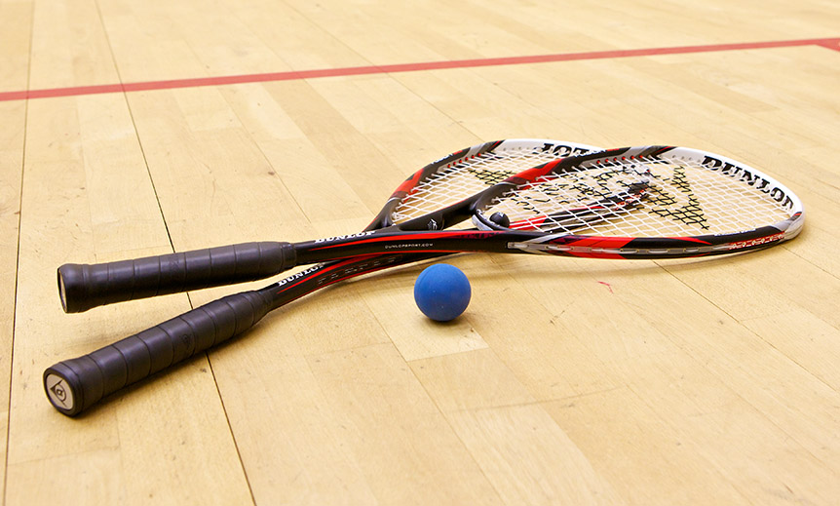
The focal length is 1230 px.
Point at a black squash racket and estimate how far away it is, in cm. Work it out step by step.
Pixel: (254, 264)
Opposite edges: (44, 373), (593, 147)
Size in pixels = sqrt((593 - 44)**2 + (373 - 147)**2) = 594 px
Real size ~ 48.2 cm
Distance from the camera = focal length * real size / size in pixels = 1230 * 48.2 / 594 = 99.8 cm
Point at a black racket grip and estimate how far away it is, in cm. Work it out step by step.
Pixel: (170, 273)
Opposite edges: (58, 291), (294, 253)
Size in pixels = sqrt((294 - 58)**2 + (291 - 253)**2) = 239 px
Real size ~ 19.2 cm
Distance from the camera = focal length * real size / size in pixels = 1230 * 19.2 / 239 = 98.8 cm
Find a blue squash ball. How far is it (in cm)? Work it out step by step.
Pixel: (442, 291)
Opposite edges: (434, 265), (450, 319)
Size in pixels = sqrt((450 - 434)**2 + (319 - 265)**2) = 56 px
Real size ~ 4.7 cm
Distance from the camera = focal length * real size / size in pixels = 1230 * 4.7 / 56 = 103.2 cm
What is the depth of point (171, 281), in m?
0.992
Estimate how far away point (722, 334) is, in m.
1.064
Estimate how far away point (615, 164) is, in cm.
133.1
